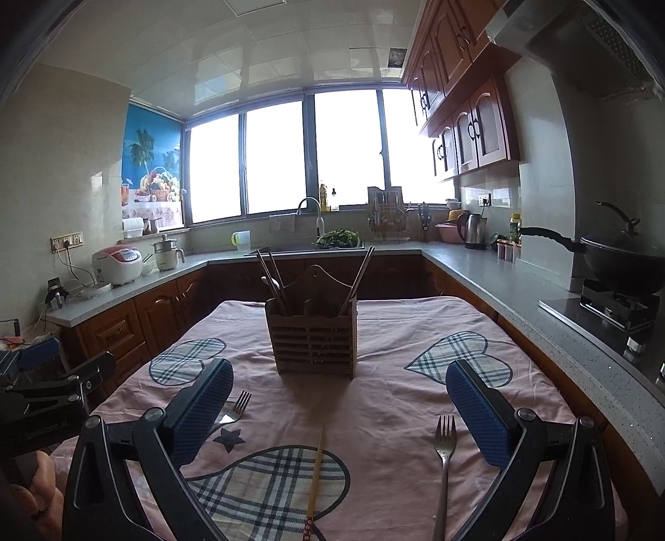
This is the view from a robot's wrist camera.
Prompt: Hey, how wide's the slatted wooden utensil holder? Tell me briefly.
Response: I'd estimate 150 millimeters.

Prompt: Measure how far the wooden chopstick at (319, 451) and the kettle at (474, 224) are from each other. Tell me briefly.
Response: I'd say 1541 millimeters.

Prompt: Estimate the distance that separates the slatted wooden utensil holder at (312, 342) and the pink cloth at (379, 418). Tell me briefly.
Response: 165 millimeters

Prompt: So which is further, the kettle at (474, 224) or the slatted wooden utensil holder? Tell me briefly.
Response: The kettle, it's more distant.

